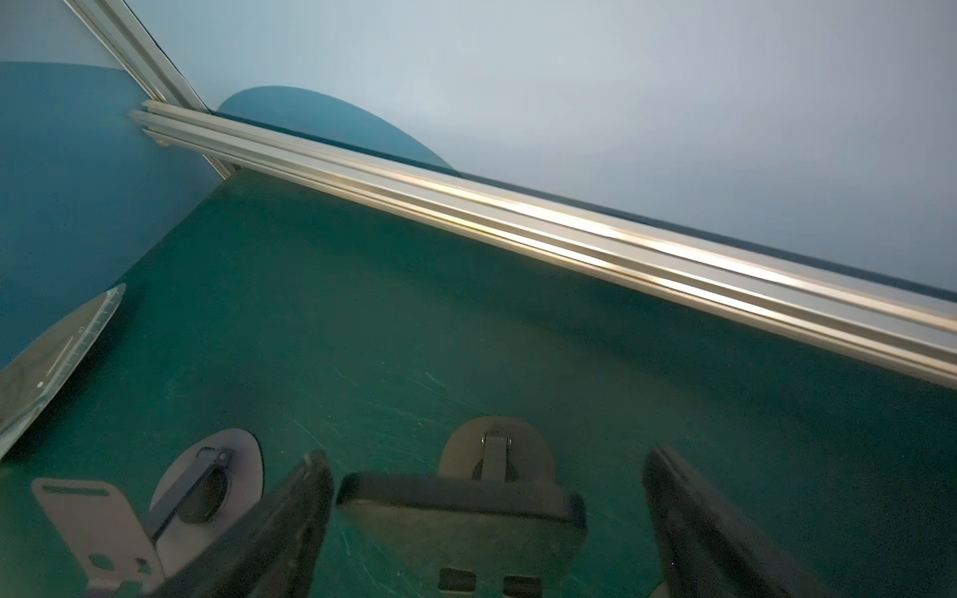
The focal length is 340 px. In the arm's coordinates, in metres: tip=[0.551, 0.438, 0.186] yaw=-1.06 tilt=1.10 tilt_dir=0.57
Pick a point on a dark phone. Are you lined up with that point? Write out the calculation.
Dark phone: at (459, 499)
Spot straight below the gripper: (476, 466)
Error right in the image ≈ -0.004 m
Error up in the image ≈ -0.008 m
Image right, in the arm's axes = (cos(yaw), sin(yaw)) = (cos(-1.06), sin(-1.06)) = (0.489, -0.872)
Image up, in the arm's axes = (-sin(yaw), cos(yaw)) = (0.872, 0.489)
Move = error right · image right + error up · image up = -0.004 · (0.489, -0.872) + (-0.008) · (0.872, 0.489) = (-0.009, 0.000) m
Goal = tip + move = (0.551, 0.438) + (-0.009, 0.000) = (0.542, 0.438) m
Length of the move = √((-0.009)² + 0.000²) = 0.009 m
Lined up (within 0.02 m)? 0.009 < 0.02, so yes
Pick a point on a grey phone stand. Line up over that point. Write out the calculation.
Grey phone stand: at (493, 451)
Spot straight below the gripper: (476, 466)
Error right in the image ≈ -0.006 m (as if seen from straight overhead; perspective puts the point's pixel right of the landing spot)
Error up in the image ≈ 0.030 m
Image right, in the arm's axes = (cos(yaw), sin(yaw)) = (cos(-1.06), sin(-1.06)) = (0.489, -0.872)
Image up, in the arm's axes = (-sin(yaw), cos(yaw)) = (0.872, 0.489)
Move = error right · image right + error up · image up = -0.006 · (0.489, -0.872) + 0.030 · (0.872, 0.489) = (0.023, 0.020) m
Goal = tip + move = (0.551, 0.438) + (0.023, 0.020) = (0.574, 0.458) m
Length of the move = √(0.023² + 0.020²) = 0.030 m
Lined up to begin with (within 0.02 m)? 0.030 ≥ 0.02, so no
